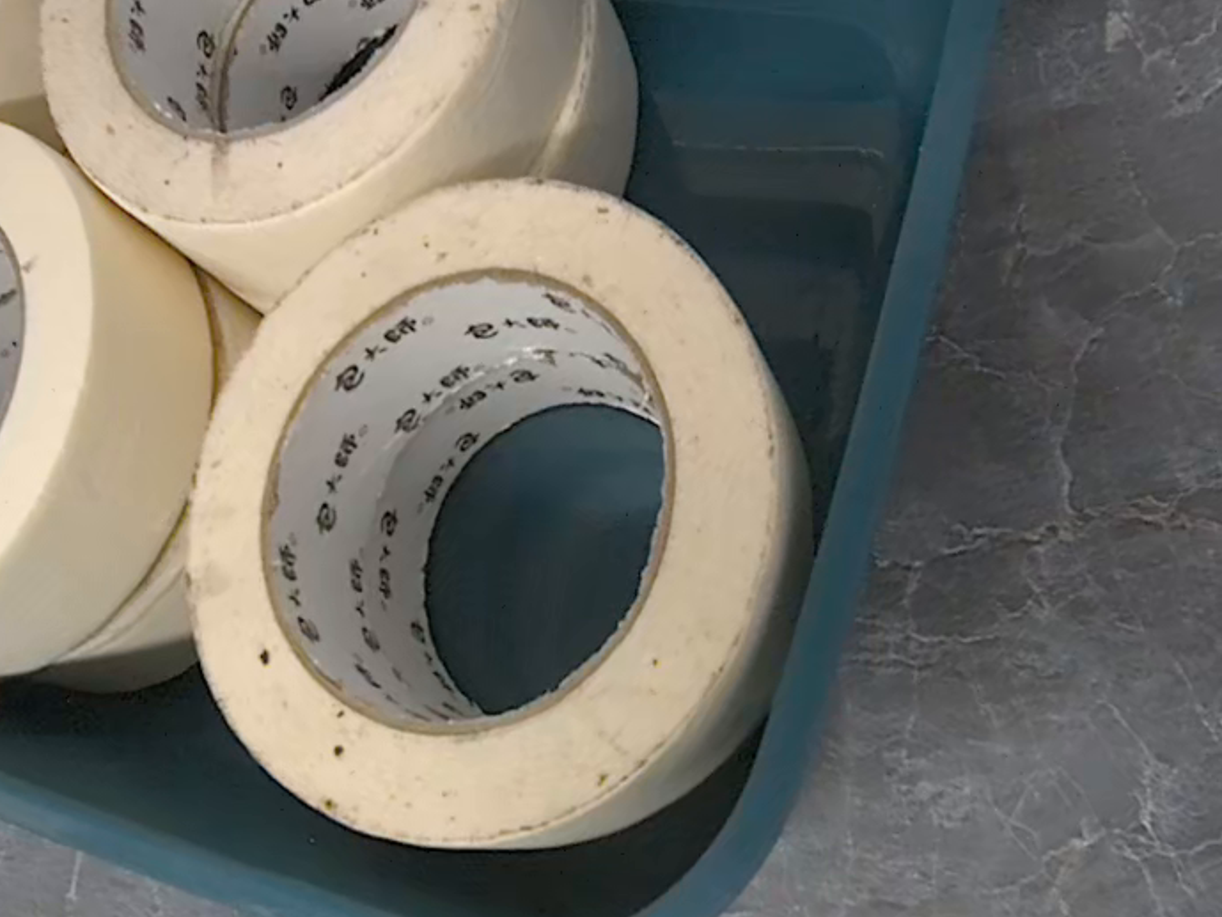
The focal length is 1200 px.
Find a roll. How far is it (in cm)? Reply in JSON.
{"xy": [508, 298], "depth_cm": 22.8}
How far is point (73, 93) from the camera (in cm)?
26.4
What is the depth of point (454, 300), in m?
0.23
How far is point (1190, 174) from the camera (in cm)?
25.9
